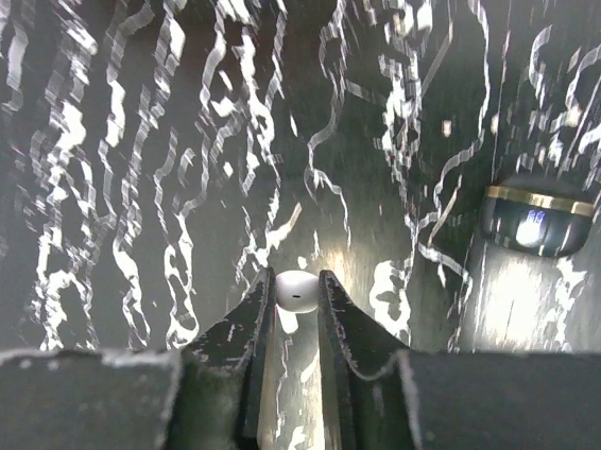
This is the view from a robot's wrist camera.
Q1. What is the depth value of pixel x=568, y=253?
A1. About 21.0 centimeters.

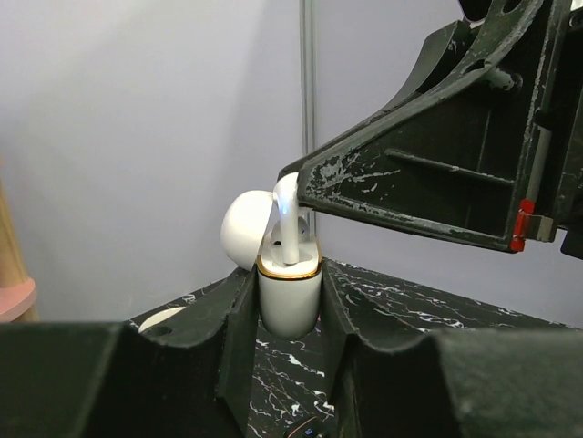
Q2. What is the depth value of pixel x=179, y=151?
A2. About 74.2 centimeters.

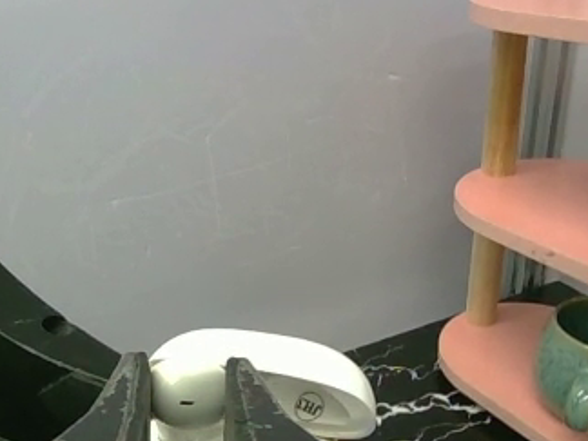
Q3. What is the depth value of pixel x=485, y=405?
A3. About 66.7 centimeters.

